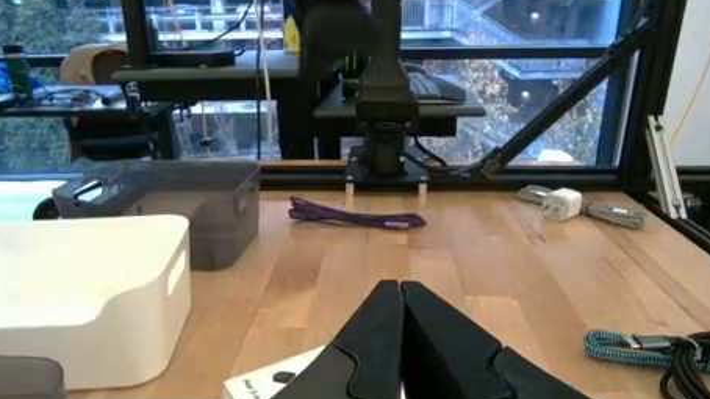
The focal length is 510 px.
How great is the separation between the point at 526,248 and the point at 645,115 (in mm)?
307

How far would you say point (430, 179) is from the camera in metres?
0.750

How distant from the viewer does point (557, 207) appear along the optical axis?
0.648 meters

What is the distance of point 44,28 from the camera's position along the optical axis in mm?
3139

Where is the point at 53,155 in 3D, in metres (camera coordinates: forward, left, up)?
(3.367, 2.020, 0.293)

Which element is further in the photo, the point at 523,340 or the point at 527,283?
the point at 527,283

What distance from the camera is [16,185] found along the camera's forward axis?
3.482 meters

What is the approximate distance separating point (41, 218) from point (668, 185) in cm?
78.1

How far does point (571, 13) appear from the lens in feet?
10.726

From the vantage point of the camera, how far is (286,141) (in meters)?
1.048

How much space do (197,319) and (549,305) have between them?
1.004ft

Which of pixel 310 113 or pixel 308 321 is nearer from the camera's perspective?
pixel 308 321

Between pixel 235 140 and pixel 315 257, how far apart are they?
259.4 centimetres

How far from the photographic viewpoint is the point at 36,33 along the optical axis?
3.150m

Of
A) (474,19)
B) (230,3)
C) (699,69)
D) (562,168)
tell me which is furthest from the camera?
(474,19)

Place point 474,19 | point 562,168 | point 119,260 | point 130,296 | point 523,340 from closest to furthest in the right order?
point 130,296
point 523,340
point 119,260
point 562,168
point 474,19

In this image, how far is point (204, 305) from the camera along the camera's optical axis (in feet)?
1.468

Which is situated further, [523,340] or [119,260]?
[119,260]

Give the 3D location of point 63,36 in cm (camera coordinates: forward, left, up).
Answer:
(315.9, 182.2, 101.5)

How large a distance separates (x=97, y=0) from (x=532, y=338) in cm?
345.4

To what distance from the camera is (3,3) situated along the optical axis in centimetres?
309.0

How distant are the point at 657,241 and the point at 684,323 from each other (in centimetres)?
18.3

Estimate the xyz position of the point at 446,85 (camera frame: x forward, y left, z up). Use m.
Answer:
(1.221, -0.218, 0.271)
